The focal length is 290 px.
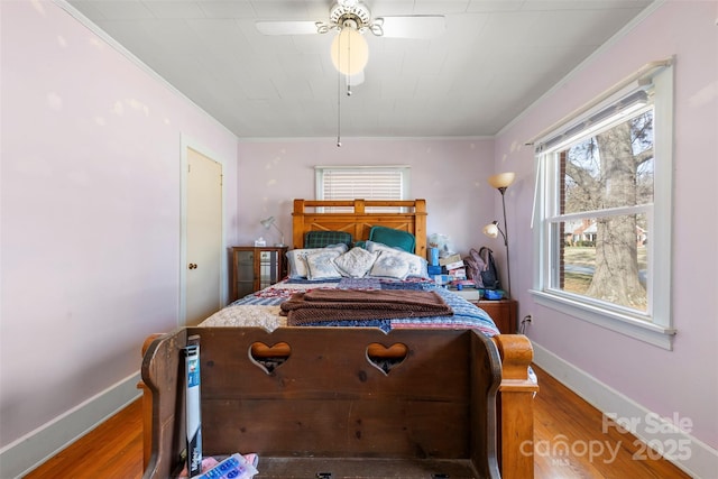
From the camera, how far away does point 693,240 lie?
4.71 ft

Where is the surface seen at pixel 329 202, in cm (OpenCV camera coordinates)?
(-36, -45, 359)

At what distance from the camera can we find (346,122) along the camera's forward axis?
3.25 m

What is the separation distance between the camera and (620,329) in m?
1.83

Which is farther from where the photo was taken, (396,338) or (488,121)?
(488,121)

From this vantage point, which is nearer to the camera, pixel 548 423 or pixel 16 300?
pixel 16 300

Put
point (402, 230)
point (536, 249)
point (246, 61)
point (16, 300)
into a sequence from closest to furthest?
point (16, 300) < point (246, 61) < point (536, 249) < point (402, 230)

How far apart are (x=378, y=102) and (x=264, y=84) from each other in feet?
3.32

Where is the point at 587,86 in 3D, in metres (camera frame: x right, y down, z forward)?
(1.66, -1.11, 2.15)

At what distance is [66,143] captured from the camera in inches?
64.7

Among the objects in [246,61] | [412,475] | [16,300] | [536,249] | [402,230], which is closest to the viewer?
[412,475]

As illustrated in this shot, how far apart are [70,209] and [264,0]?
1585 mm

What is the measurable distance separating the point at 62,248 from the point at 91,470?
115cm

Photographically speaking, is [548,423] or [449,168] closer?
[548,423]

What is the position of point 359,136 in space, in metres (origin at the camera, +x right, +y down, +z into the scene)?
(0.01, -1.29, 3.67)

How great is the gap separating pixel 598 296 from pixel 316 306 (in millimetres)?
2103

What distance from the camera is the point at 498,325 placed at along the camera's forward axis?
3.20 m

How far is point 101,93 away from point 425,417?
8.29ft

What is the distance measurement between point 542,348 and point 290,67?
3.17m

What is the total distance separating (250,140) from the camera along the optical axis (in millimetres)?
3771

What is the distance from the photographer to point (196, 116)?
288 centimetres

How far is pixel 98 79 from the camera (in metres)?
1.83

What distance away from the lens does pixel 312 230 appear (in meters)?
3.57
